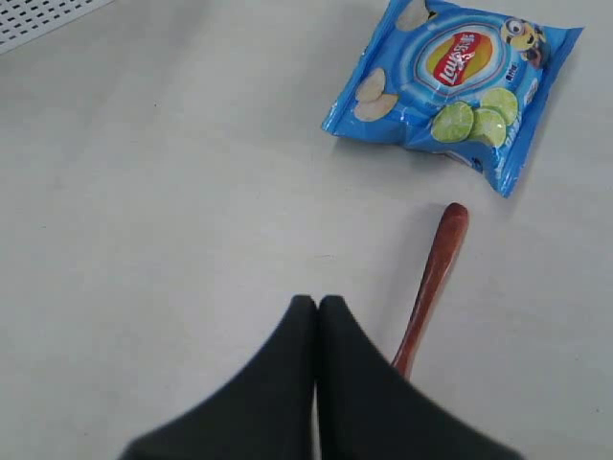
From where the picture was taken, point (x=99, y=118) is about 14.0 in away.
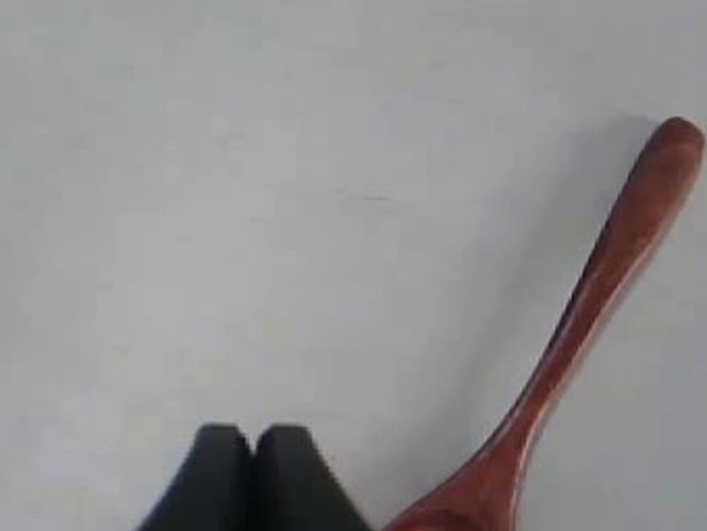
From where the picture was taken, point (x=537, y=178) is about 12.3 in away.
